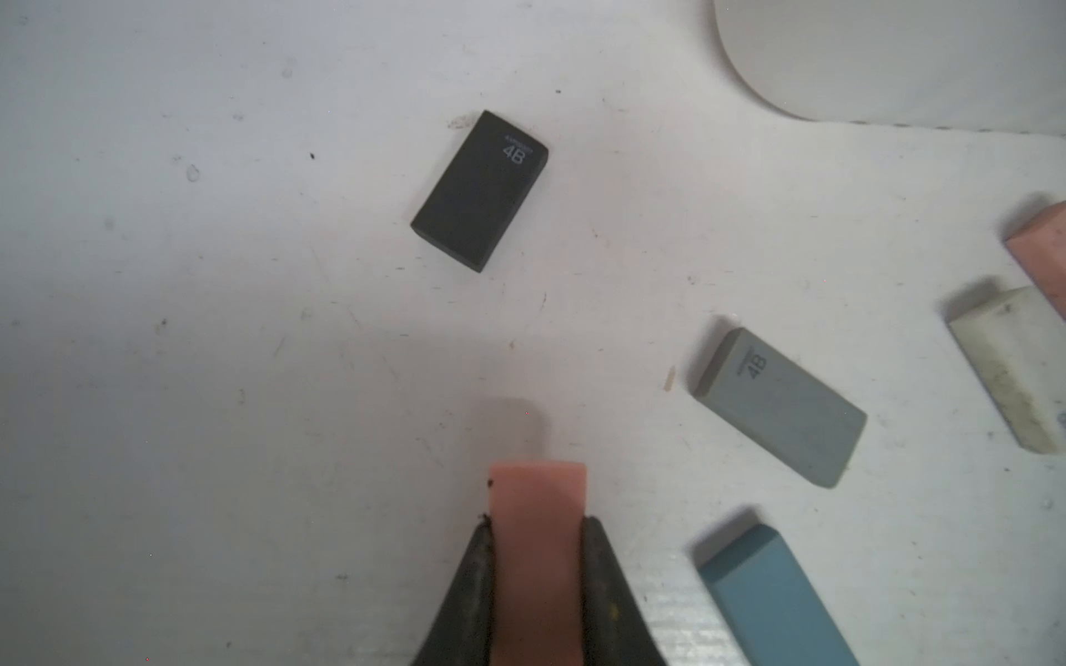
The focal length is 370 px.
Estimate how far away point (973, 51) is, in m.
0.096
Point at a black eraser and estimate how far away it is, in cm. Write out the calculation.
Pixel: (480, 190)
Edge pixels: (443, 251), (519, 129)
Size in the image = √((519 − 443)² + (251 − 129)²) = 144 px
True size ≈ 4.5 cm
Depth = focal length × true size / size in the image = 370 × 4.5 / 144 = 11.6 cm
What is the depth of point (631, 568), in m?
0.111
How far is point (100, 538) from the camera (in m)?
0.107
